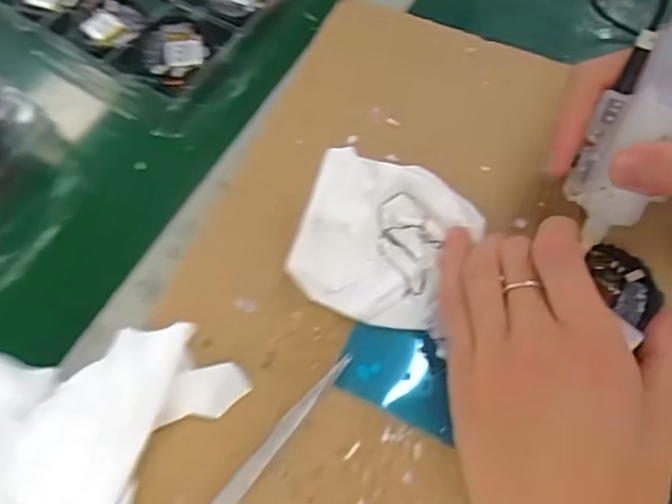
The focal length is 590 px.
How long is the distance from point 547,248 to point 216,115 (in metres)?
0.222

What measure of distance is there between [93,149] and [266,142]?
121 mm

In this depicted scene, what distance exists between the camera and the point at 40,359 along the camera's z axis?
429 mm

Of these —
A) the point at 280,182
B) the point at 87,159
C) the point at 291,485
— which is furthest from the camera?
the point at 87,159

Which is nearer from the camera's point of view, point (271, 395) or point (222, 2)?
point (271, 395)

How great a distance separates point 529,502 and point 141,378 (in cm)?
17.4

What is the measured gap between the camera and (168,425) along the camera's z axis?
0.930 feet

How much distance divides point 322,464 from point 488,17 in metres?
0.308

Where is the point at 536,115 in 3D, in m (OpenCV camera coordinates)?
(0.119, -0.082, 0.346)

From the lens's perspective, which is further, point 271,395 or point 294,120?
point 294,120

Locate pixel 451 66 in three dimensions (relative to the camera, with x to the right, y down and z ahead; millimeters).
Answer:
(71, -114, 354)

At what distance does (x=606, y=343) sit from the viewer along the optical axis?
250mm

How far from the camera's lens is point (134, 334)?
0.938 feet

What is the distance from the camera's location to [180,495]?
0.275 metres

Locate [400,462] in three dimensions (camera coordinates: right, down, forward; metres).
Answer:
(0.029, 0.095, 0.284)

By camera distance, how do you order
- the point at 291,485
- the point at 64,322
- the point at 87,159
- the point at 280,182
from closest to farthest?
the point at 291,485 < the point at 280,182 < the point at 87,159 < the point at 64,322

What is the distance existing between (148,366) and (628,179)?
228mm

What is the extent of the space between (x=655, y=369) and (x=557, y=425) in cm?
6.0

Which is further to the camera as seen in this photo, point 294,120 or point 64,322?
point 64,322

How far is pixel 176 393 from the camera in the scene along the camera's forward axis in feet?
0.938

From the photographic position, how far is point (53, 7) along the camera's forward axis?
39.8 centimetres

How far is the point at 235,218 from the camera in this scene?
33.2 centimetres

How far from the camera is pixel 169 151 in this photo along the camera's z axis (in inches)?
14.96
